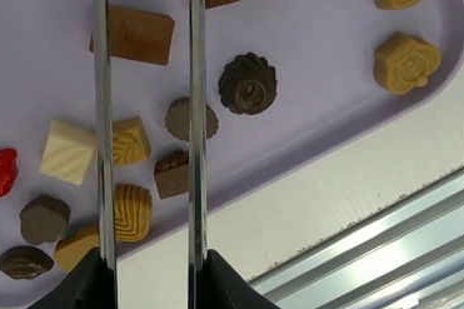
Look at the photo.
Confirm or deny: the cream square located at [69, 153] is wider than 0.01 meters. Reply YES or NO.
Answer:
YES
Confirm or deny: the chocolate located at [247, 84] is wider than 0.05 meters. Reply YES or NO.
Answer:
NO
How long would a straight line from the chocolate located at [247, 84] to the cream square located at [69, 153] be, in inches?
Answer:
~3.7 inches
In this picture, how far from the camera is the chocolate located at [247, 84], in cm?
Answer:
~22.8 centimeters
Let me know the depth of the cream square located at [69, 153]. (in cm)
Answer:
~24.7 centimeters
